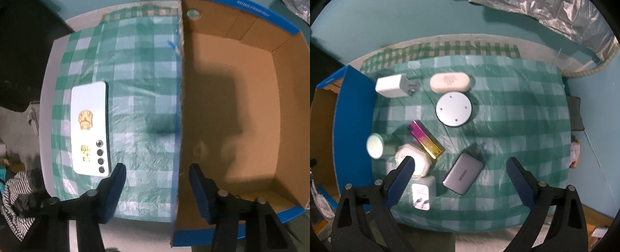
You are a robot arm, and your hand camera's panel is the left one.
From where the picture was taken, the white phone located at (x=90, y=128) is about 22 centimetres away.
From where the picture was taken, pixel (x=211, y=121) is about 21 centimetres away.
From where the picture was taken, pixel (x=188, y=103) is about 21 centimetres away.
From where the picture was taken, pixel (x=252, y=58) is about 20 centimetres away.
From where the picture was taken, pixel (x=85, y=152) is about 22 centimetres away.
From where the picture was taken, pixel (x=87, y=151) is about 22 centimetres away.
